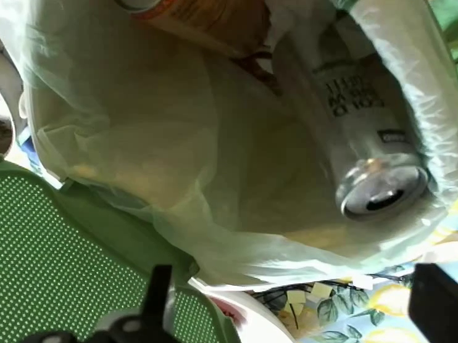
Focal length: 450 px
### Measure the width of the silver can at <376, 168> from the image. Use inches. Return JSON.
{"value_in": 1.8}

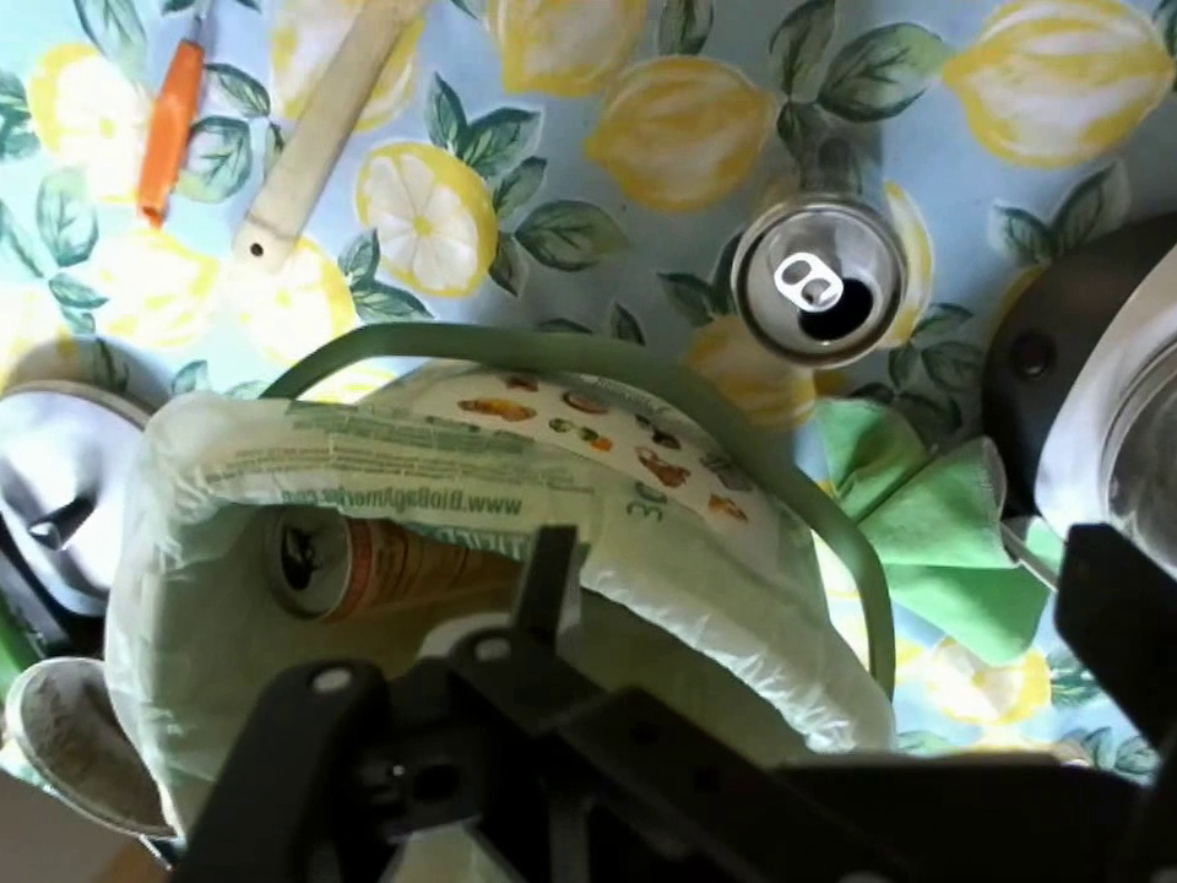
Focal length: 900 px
### Measure the width of the lid at <820, 253> from the image. Use inches. Return JSON.
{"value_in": 2.1}

